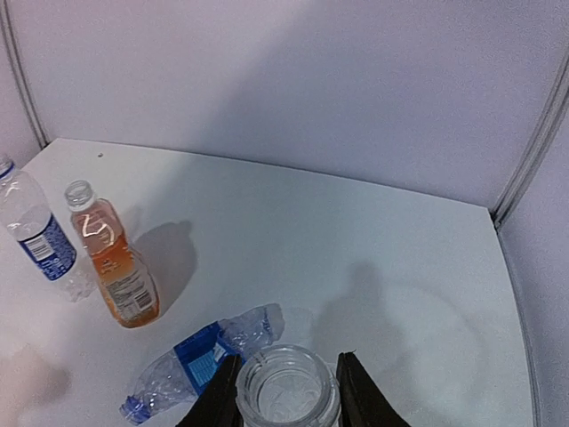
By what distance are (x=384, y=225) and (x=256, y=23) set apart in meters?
0.390

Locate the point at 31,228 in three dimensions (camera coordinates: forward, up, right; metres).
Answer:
(0.250, -0.017, -0.278)

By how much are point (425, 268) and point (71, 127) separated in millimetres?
860

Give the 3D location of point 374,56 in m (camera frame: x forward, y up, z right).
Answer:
(0.414, 0.241, 0.137)

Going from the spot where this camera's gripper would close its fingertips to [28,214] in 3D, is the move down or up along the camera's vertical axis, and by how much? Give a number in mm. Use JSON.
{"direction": "up", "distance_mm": 50}

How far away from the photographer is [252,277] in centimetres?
40.8

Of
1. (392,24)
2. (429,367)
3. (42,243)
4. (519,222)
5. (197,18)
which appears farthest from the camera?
(519,222)

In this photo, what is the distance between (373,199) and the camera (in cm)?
53.8

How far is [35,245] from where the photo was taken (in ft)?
0.854

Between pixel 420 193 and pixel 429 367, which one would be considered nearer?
pixel 429 367

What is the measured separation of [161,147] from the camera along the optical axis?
62.5 centimetres

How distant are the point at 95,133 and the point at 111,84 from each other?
0.163 meters

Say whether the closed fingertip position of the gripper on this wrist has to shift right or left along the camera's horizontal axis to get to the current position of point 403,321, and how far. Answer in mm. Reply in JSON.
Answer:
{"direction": "right", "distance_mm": 154}

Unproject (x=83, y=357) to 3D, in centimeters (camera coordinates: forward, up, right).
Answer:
(29.6, -18.4, -25.8)

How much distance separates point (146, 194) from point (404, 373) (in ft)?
1.663

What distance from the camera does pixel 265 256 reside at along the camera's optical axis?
1.428 feet

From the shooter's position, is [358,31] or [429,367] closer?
[429,367]

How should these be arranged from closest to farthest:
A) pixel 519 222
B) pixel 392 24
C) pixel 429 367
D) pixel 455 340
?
pixel 429 367, pixel 455 340, pixel 392 24, pixel 519 222

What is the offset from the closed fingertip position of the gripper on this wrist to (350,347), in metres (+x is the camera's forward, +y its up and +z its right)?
(0.246, -0.111, 0.078)

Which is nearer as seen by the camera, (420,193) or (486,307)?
(486,307)

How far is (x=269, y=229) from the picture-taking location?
1.552 feet

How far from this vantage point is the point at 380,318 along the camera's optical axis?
369 millimetres

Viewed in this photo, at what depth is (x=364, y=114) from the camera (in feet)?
1.595

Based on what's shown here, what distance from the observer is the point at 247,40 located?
0.435 m

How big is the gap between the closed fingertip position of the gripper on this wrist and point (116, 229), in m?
0.242

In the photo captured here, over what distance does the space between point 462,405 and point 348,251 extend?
0.277 metres

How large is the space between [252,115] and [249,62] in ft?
0.329
